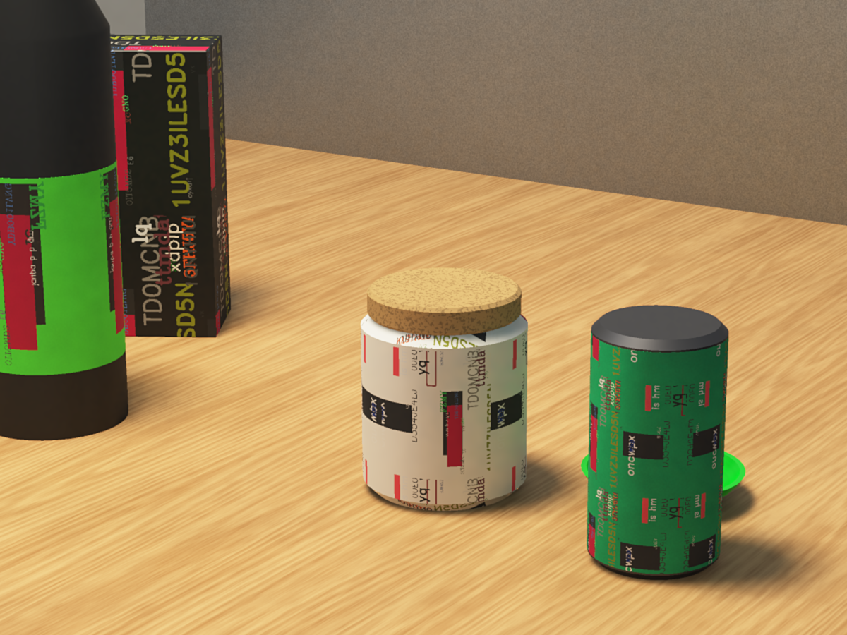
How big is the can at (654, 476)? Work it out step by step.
Actual size ≈ 13.3 cm
Edges: (651, 579), (660, 305)
Apparent size = √((660 − 651)² + (579 − 305)²) = 274 px
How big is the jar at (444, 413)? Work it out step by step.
Actual size ≈ 13.4 cm
Edges: (444, 267), (444, 510)
Apparent size = 510 − 267 = 243 px
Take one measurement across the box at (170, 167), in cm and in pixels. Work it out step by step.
Actual size ≈ 20.1 cm
Edges: (166, 35), (176, 336)
Apparent size = √((176 − 166)² + (336 − 35)²) = 301 px
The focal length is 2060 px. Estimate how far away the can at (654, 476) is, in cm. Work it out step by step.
Depth = focal length × actual size / apparent size = 2060 × 13.3 / 274 = 100.0 cm
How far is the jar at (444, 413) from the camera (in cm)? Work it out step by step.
Depth = focal length × actual size / apparent size = 2060 × 13.4 / 243 = 113.6 cm
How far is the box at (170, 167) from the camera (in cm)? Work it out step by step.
Depth = focal length × actual size / apparent size = 2060 × 20.1 / 301 = 137.6 cm
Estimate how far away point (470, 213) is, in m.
1.71
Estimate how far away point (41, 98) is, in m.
1.14
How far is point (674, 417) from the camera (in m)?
0.97
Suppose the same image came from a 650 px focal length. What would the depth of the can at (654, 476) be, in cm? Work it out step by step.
Depth = focal length × actual size / apparent size = 650 × 13.3 / 274 = 31.6 cm
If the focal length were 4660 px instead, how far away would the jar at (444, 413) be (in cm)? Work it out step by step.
Depth = focal length × actual size / apparent size = 4660 × 13.4 / 243 = 257.0 cm
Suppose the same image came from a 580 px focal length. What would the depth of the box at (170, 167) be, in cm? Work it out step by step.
Depth = focal length × actual size / apparent size = 580 × 20.1 / 301 = 38.7 cm
